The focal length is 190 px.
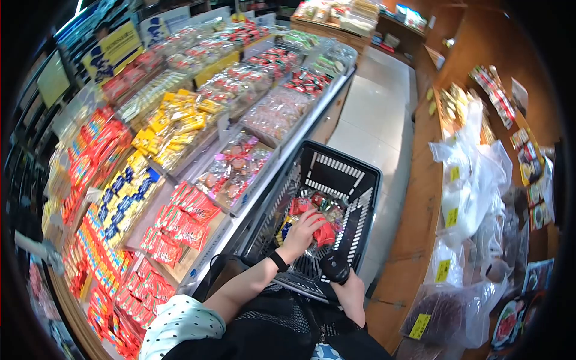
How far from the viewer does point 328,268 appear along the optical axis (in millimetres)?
388

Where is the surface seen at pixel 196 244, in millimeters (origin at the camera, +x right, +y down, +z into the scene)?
(-271, 182, 490)

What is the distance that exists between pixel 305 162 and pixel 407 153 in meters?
1.752

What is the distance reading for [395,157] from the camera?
179.5 centimetres

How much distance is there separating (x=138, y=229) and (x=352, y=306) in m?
0.623

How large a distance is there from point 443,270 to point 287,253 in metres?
0.718

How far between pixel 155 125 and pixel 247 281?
0.526 m

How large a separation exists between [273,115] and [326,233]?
0.504m

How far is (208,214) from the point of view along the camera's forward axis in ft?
1.761

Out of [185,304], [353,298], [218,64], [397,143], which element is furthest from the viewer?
[397,143]

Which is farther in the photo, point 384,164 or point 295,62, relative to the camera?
point 384,164

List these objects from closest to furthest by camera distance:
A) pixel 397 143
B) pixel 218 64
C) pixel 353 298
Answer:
pixel 353 298
pixel 218 64
pixel 397 143

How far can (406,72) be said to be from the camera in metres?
3.086

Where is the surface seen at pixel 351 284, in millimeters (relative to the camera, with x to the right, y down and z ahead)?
(146, 220, 344)

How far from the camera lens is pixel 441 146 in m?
0.795

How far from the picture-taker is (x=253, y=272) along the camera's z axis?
0.380 metres

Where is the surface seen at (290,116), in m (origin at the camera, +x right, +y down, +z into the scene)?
(0.018, -0.281, 0.725)

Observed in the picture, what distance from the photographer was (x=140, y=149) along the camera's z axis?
457 millimetres

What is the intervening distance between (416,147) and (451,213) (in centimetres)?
131.0

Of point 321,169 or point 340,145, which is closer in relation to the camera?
point 321,169

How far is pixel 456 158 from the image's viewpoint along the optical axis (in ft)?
2.412

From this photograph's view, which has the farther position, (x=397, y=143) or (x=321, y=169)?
(x=397, y=143)

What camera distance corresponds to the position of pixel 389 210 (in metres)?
1.458
